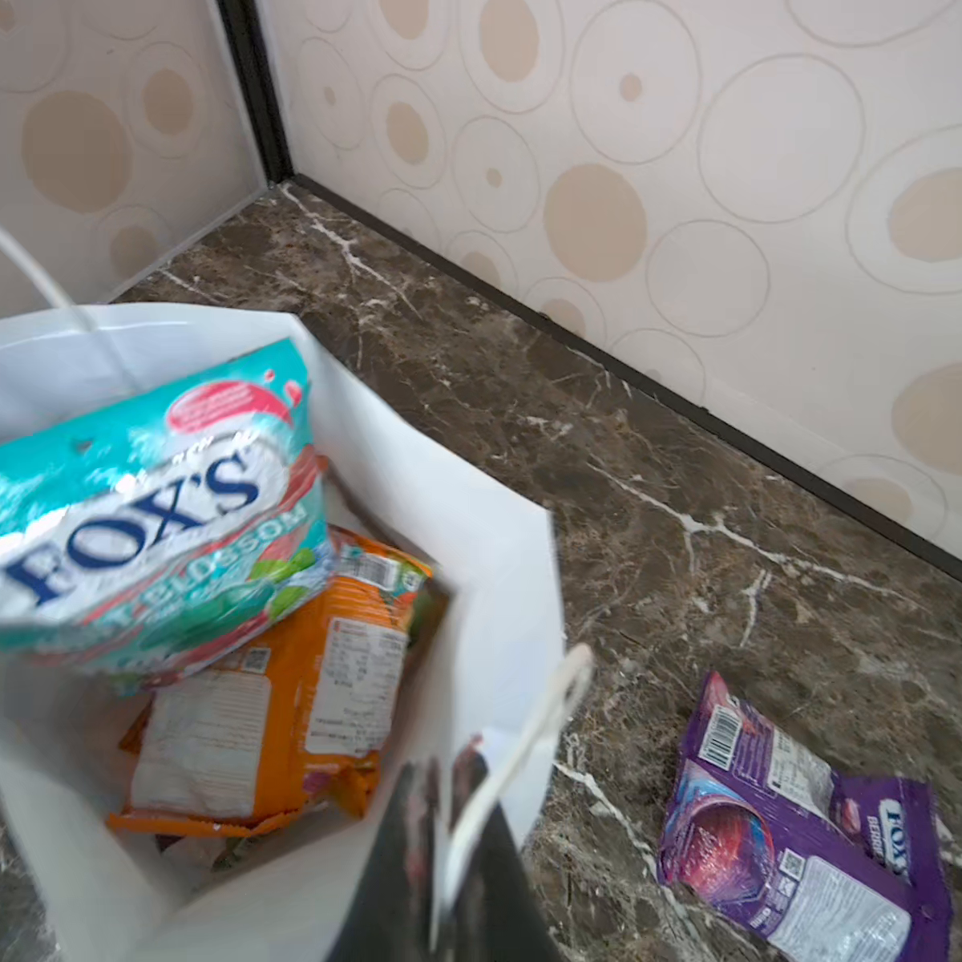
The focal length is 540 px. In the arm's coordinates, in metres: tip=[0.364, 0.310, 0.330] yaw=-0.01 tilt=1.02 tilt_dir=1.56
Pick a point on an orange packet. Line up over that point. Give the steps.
Orange packet: at (290, 709)
Spot straight below the gripper: (444, 785)
Gap right in the image ≈ -0.052 m
Gap up in the image ≈ 0.027 m
Image right, in the arm's axes = (cos(yaw), sin(yaw)) = (cos(-0.01), sin(-0.01)) = (1.000, -0.010)
Image up, in the arm's axes = (-sin(yaw), cos(yaw)) = (0.010, 1.000)
Move = gap right × image right + gap up × image up = -0.052 × (1.000, -0.010) + 0.027 × (0.010, 1.000) = (-0.052, 0.028) m
Goal = tip + move = (0.364, 0.310) + (-0.052, 0.028) = (0.312, 0.338) m
Distance to move = √((-0.052)² + 0.028²) = 0.059 m
Lined up before the move (within 0.02 m)? 0.059 ≥ 0.02, so no
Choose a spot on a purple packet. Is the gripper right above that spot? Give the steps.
Purple packet: at (796, 842)
Spot straight below the gripper: (444, 785)
Gap right in the image ≈ 0.213 m
Gap up in the image ≈ -0.008 m
Image right, in the arm's axes = (cos(yaw), sin(yaw)) = (cos(-0.01), sin(-0.01)) = (1.000, -0.010)
Image up, in the arm's axes = (-sin(yaw), cos(yaw)) = (0.010, 1.000)
Move = gap right × image right + gap up × image up = 0.213 × (1.000, -0.010) + (-0.008) × (0.010, 1.000) = (0.213, -0.010) m
Goal = tip + move = (0.364, 0.310) + (0.213, -0.010) = (0.577, 0.300) m
Distance to move = √(0.213² + (-0.010)²) = 0.213 m
Lined up (within 0.02 m)? 0.213 ≥ 0.02, so no
